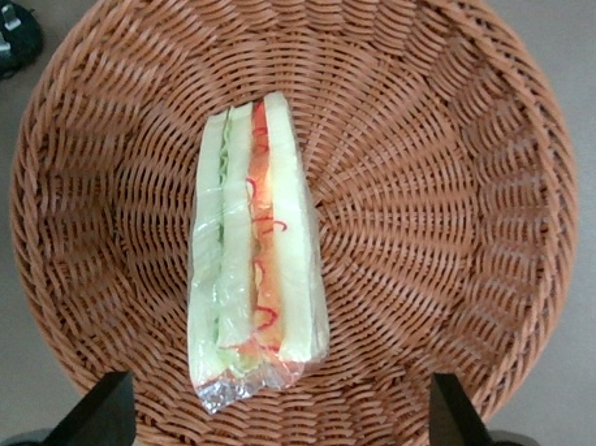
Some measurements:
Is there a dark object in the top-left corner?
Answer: Yes, a dark object is partly visible there.
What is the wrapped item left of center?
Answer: A sandwich
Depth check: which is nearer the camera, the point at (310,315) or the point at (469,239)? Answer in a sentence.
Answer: For the point at (310,315) versus the point at (469,239), closer to the camera is the point at (310,315).
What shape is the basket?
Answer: Round
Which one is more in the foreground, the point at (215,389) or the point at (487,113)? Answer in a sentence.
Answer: Of the point at (215,389) and the point at (487,113), the lower depth value goes to the point at (215,389).
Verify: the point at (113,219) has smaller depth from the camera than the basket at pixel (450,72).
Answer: No
